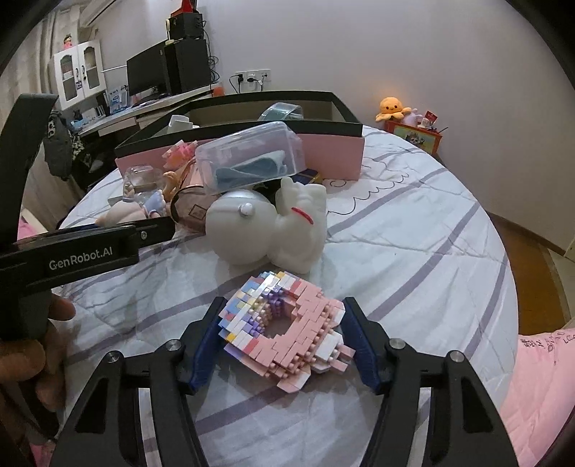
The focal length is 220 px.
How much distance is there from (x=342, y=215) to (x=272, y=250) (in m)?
0.08

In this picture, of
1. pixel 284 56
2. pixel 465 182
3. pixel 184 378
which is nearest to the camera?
pixel 184 378

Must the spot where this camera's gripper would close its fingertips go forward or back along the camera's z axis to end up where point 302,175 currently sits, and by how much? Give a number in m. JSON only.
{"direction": "forward", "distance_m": 0.063}

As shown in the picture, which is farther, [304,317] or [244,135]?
[244,135]

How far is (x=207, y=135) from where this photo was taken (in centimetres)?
18.5

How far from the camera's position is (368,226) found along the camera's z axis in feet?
0.53

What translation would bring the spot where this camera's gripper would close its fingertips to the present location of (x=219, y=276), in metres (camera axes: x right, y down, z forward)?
(-0.041, -0.018, 0.005)

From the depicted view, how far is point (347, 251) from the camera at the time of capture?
145 mm

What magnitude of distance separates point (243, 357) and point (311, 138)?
0.18m

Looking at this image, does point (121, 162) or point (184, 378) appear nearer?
point (184, 378)

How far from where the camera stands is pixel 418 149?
0.906 ft

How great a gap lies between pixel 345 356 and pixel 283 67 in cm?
151.0

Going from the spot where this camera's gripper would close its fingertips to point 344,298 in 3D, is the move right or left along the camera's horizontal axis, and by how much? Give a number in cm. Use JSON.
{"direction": "right", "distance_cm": 3.0}

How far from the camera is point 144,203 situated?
15.8 cm

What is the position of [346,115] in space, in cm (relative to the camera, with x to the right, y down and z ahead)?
(7.7, -15.9, 22.9)

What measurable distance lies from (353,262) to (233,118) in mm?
370

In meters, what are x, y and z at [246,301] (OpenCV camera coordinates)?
(-0.017, 0.026, 0.101)

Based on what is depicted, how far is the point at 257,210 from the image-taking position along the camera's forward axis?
11.1cm

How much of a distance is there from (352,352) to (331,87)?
1438 millimetres

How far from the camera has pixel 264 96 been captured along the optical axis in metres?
0.34

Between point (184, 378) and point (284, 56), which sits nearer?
point (184, 378)

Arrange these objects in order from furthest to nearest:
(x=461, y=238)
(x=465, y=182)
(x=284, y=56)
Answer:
(x=465, y=182)
(x=284, y=56)
(x=461, y=238)

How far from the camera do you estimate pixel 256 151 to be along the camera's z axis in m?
0.12

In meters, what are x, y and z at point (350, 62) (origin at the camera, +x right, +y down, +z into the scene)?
(0.392, -1.076, 0.920)

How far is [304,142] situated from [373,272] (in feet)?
0.42

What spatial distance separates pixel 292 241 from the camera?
119 millimetres

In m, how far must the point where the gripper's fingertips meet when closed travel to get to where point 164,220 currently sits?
0.10
